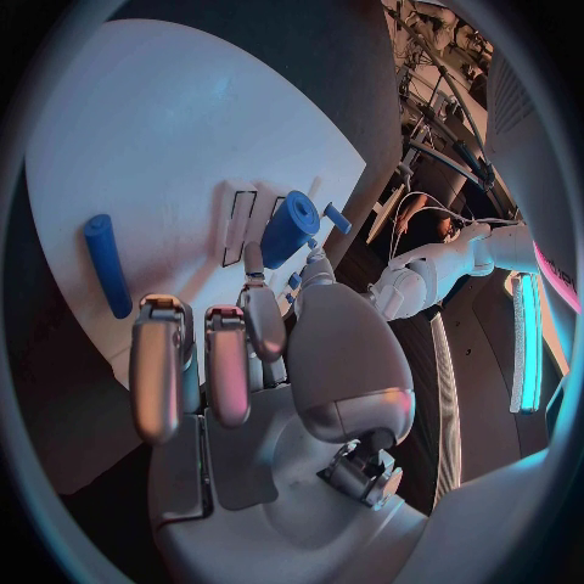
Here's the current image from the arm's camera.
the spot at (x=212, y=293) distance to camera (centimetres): 15.8
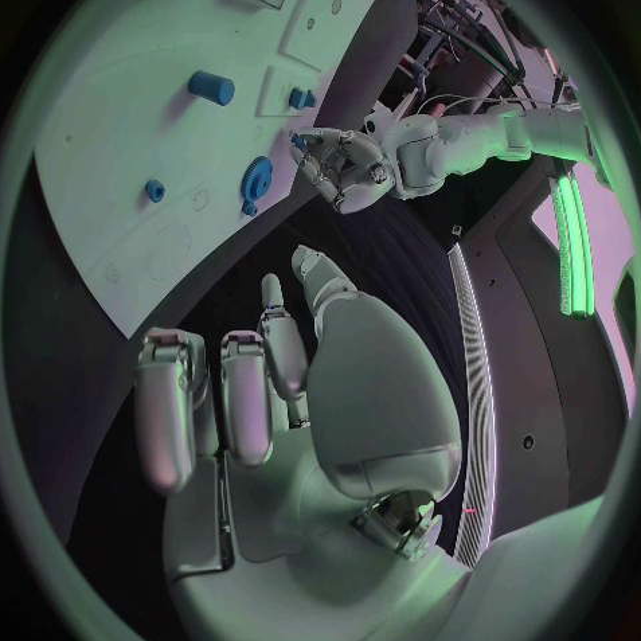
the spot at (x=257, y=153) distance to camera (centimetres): 20.3
